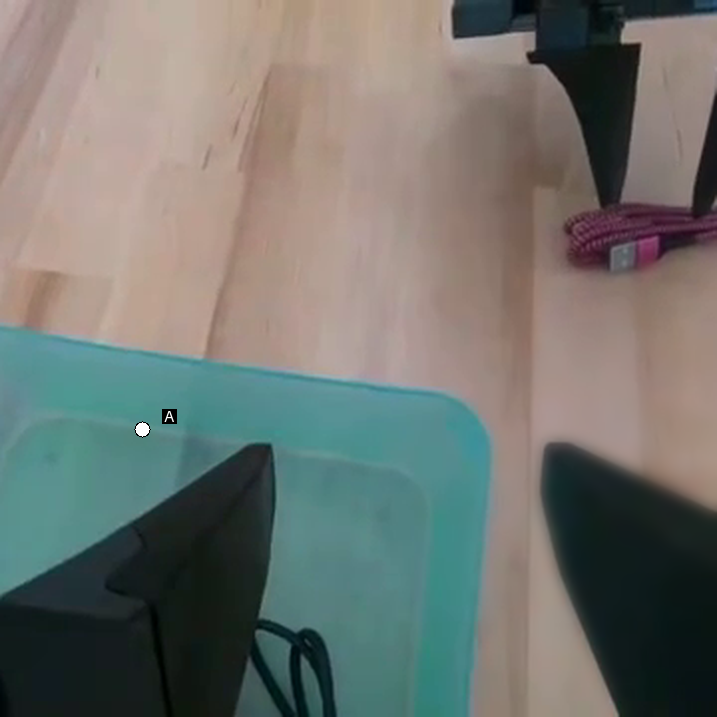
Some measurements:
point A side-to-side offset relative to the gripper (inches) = 3.8 left
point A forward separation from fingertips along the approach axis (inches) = 5.4
